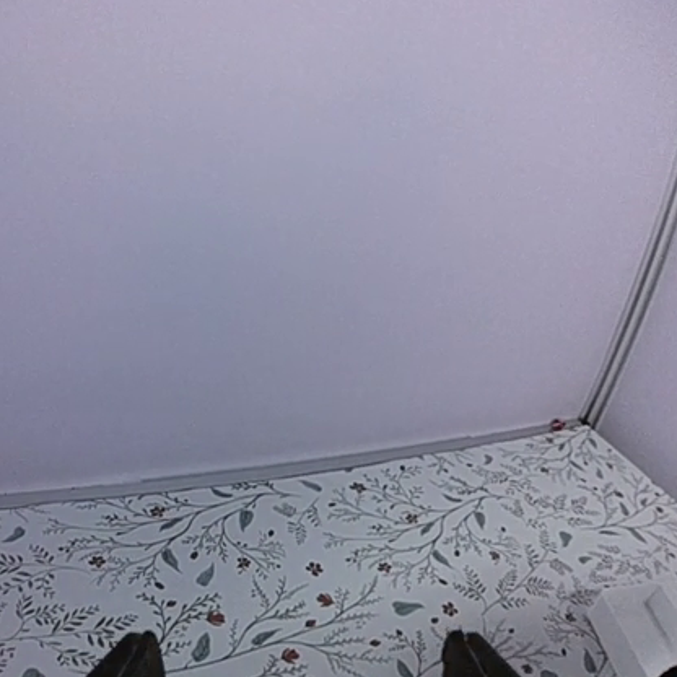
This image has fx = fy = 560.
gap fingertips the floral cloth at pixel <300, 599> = 42.9 cm
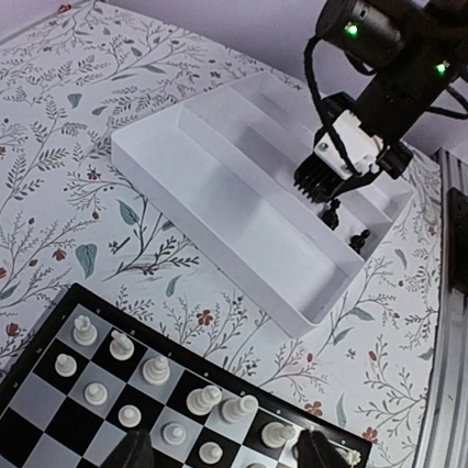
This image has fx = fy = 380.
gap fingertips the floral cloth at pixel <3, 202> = 32.3 cm
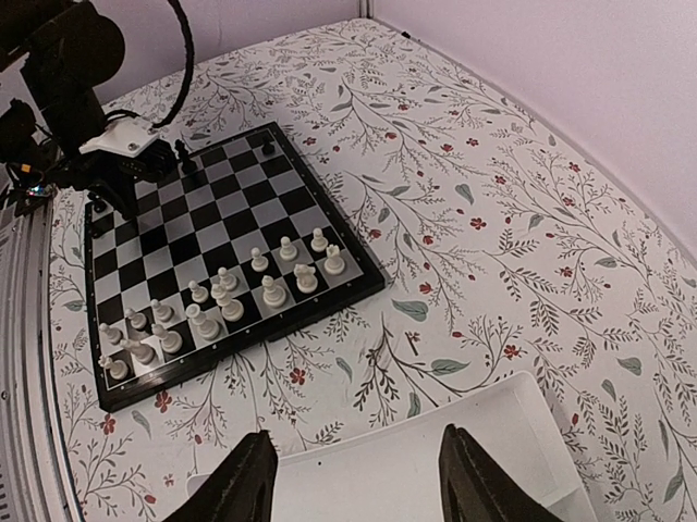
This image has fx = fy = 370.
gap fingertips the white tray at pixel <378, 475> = 18.4 cm
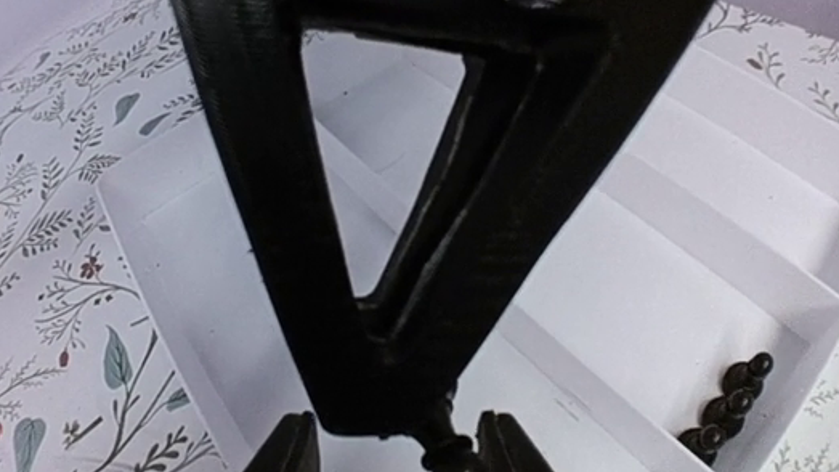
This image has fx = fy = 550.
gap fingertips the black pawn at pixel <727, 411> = 12.0 cm
